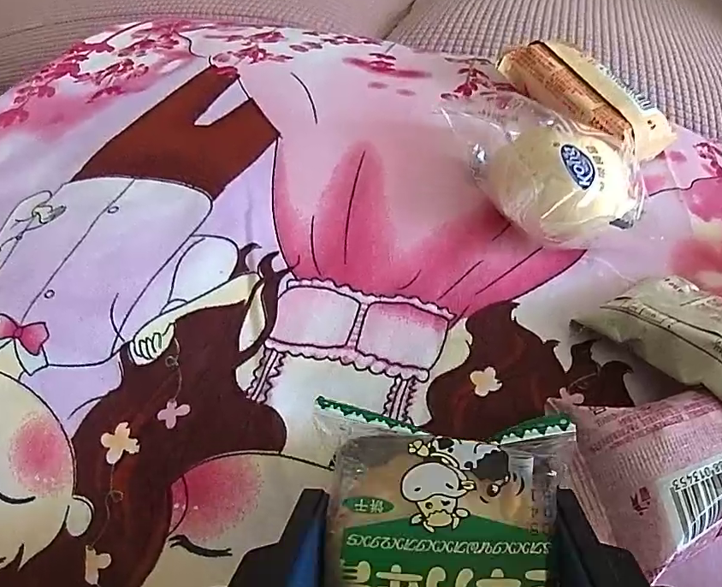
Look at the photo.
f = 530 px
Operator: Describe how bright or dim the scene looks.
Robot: The scene is fairly well lit, with soft light and some mild shadows.
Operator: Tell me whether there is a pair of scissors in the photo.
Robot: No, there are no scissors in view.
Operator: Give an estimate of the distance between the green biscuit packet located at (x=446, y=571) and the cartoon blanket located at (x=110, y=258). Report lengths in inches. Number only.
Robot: 6.3
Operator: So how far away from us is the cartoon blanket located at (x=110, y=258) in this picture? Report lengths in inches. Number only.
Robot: 7.2
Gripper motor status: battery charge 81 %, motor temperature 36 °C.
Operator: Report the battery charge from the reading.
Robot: The battery charge is 81 %.
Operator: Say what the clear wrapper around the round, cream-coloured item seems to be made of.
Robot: Thin transparent plastic
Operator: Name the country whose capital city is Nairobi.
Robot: Nairobi is the capital of Kenya.
